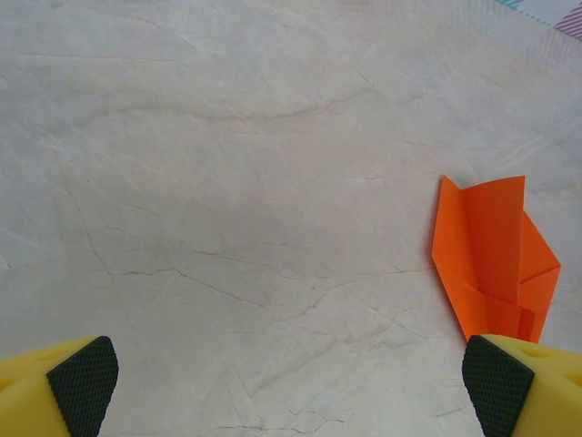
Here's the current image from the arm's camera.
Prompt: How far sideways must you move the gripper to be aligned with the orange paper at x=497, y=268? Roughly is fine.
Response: 16 cm to the right

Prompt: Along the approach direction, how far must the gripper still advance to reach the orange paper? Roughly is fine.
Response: 16 cm

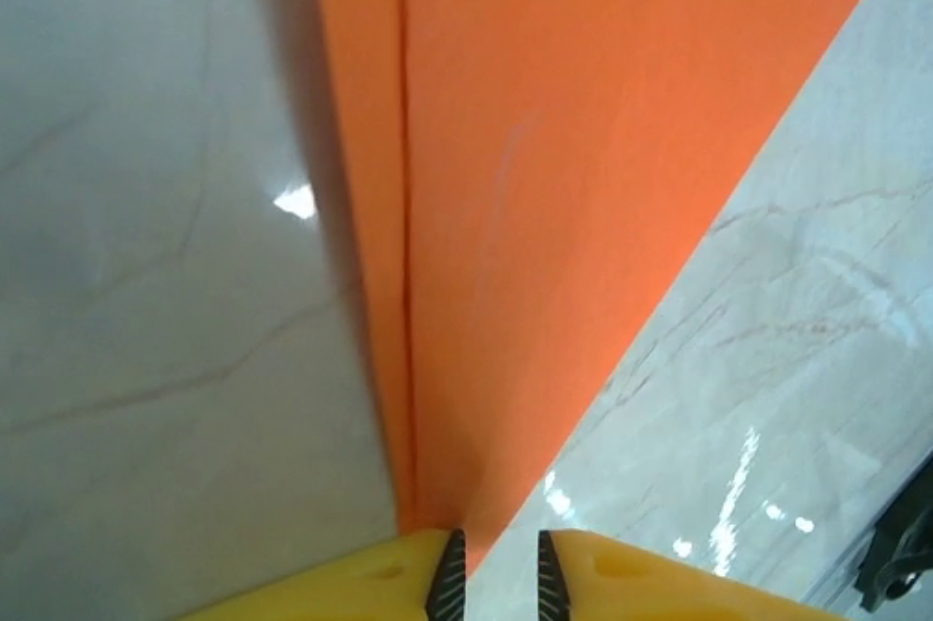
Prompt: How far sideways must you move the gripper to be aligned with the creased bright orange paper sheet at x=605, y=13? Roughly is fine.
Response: 1 cm to the right

